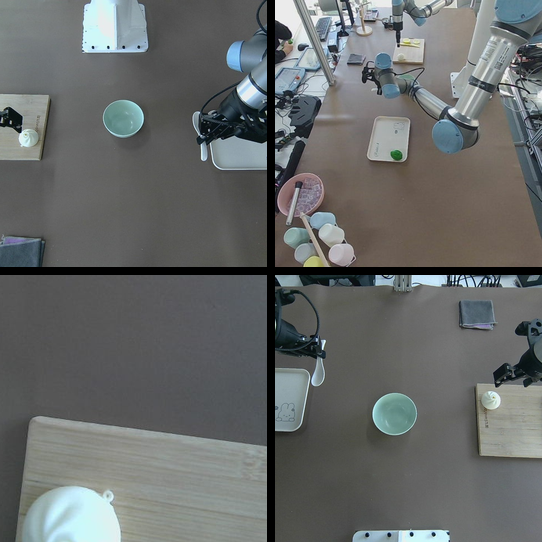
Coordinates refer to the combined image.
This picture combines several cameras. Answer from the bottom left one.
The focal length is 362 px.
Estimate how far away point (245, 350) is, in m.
0.240
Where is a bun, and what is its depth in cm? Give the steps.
Pixel: (74, 527)
Edges: (23, 524), (119, 524)
Apparent size = 119 - 23 = 96 px
Physical size: about 5.8 cm
Distance = focal length * physical size / apparent size = 362 * 5.8 / 96 = 21.9 cm
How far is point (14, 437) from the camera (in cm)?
26.2
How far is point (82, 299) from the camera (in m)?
0.256
